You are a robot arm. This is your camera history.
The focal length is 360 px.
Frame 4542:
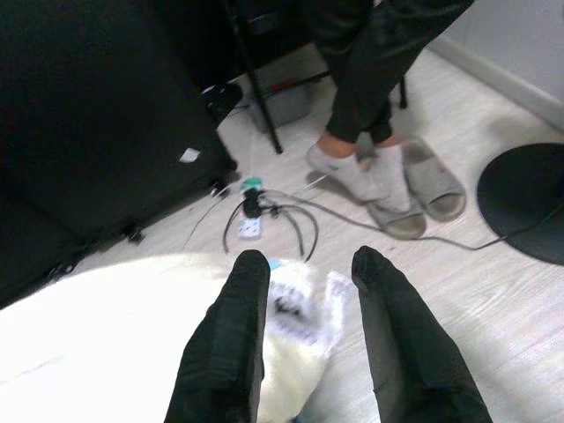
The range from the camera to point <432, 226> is 825 millimetres.
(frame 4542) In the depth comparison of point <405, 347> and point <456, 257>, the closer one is point <405, 347>.
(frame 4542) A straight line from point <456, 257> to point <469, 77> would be 579 millimetres long.
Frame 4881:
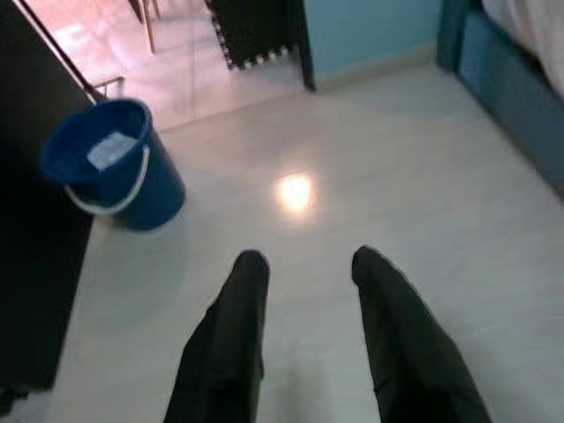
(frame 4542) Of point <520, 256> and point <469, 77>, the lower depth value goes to point <520, 256>.
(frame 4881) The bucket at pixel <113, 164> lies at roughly 801 millimetres from the camera.
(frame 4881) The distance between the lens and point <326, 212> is 901 millimetres.
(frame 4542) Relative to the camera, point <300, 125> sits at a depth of 1096 millimetres.
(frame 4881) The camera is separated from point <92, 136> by 957 millimetres.
